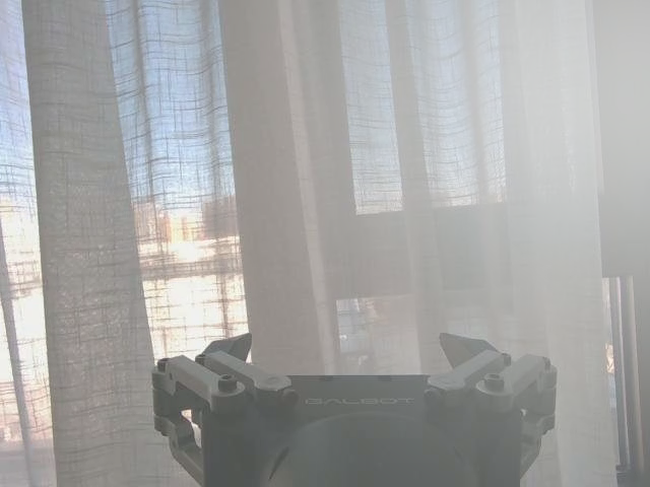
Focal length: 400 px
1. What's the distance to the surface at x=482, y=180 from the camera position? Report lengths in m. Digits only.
6.34
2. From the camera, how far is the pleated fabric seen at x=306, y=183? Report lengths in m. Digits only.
6.54
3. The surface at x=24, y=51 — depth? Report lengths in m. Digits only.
6.62
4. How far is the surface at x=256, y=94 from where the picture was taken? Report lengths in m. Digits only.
6.51
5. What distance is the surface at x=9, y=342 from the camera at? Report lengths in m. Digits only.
6.58
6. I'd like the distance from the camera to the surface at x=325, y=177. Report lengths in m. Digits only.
6.61
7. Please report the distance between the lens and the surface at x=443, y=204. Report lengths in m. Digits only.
6.57
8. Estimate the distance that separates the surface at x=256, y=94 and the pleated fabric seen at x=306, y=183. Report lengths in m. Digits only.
1.65
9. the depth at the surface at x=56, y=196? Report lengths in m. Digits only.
6.62
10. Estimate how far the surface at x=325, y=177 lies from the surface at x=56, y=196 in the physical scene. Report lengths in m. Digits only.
4.50
